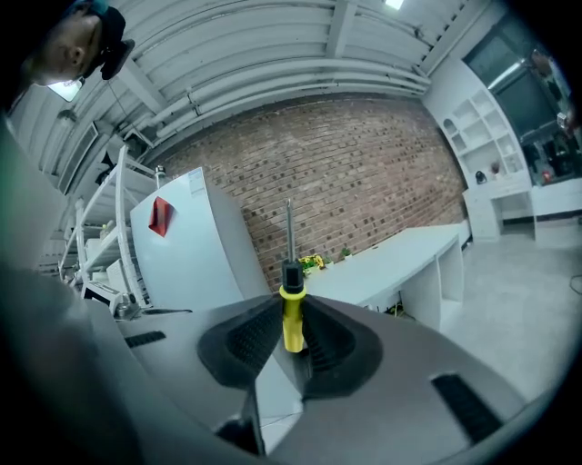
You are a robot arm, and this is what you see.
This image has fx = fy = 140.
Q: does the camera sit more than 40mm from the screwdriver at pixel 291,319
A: yep
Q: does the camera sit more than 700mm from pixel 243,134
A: yep
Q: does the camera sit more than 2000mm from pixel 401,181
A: nope
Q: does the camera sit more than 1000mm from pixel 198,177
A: nope
